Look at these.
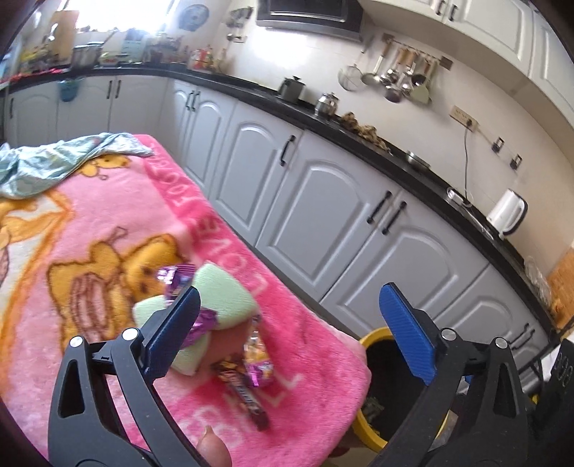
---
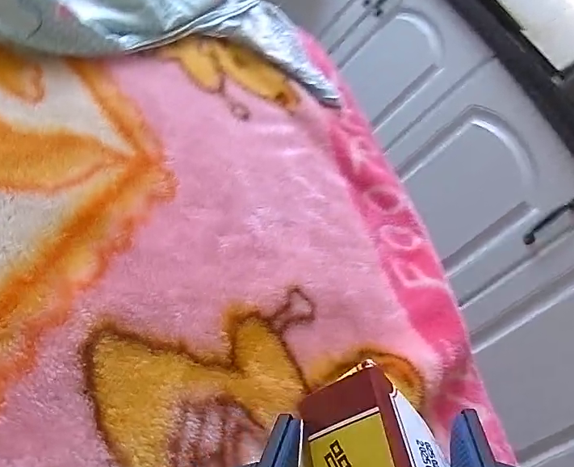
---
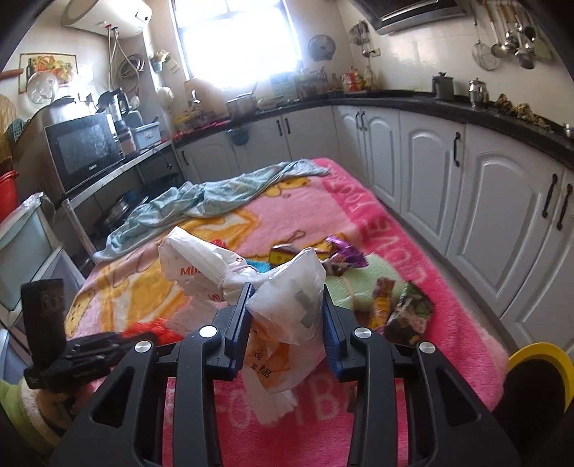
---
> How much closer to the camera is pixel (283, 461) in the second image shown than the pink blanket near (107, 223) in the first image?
153 mm
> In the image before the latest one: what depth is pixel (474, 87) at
954 mm
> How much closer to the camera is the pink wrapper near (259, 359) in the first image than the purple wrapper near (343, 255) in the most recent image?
71 mm
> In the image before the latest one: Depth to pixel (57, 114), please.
261 mm
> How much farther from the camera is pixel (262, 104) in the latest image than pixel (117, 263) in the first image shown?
1503 mm
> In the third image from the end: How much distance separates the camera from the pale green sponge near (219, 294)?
216 mm
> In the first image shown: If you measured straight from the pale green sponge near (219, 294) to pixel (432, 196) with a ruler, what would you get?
616 mm
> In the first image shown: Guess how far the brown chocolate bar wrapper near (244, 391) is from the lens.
167 mm
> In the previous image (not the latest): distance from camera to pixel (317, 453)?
109 mm
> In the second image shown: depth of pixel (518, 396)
782 mm
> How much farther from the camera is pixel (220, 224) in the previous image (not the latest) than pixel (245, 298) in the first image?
52 mm
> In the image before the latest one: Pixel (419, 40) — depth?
1083 mm
